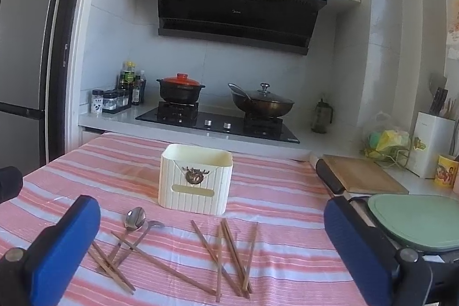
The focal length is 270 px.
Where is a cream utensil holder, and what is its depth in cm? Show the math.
Position in the image: (194, 176)
Edges: (160, 174), (229, 184)
Apparent size = √((229 − 160)² + (184 − 174)²) = 70 px
Physical size ≈ 15.8 cm
Distance from the camera = focal length × physical size / apparent size = 270 × 15.8 / 70 = 60.9 cm
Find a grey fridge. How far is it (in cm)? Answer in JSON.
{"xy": [7, 24], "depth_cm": 105.5}
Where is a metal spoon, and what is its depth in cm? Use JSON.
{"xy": [135, 218], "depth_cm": 51.9}
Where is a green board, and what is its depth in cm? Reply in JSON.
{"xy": [403, 218], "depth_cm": 48.0}
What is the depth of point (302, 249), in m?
0.492
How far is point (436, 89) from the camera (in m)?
0.885
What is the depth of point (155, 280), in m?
0.368
